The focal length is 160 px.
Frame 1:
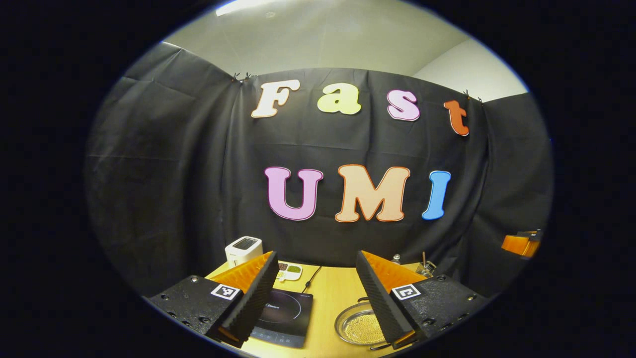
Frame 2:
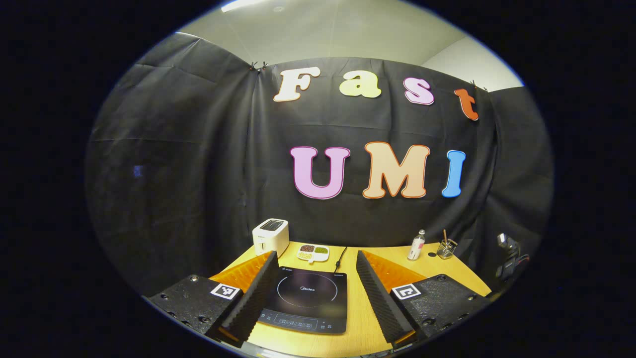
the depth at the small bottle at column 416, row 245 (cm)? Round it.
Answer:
around 54 cm
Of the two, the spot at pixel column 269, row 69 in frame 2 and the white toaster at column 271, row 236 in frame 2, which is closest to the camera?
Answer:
the white toaster at column 271, row 236 in frame 2
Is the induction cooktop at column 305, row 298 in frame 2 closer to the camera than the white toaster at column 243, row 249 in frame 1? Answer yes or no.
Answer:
yes
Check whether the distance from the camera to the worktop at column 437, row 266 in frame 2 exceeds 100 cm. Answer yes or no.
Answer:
no
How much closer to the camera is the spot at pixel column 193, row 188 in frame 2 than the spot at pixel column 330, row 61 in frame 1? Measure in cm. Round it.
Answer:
20 cm
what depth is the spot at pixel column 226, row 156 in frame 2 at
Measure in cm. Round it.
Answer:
around 75 cm
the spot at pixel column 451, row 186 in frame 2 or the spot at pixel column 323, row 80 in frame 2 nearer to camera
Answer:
the spot at pixel column 451, row 186 in frame 2
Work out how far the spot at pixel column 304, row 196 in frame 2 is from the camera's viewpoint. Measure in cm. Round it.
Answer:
around 80 cm
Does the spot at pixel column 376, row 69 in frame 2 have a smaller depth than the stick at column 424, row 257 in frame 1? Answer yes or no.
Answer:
no
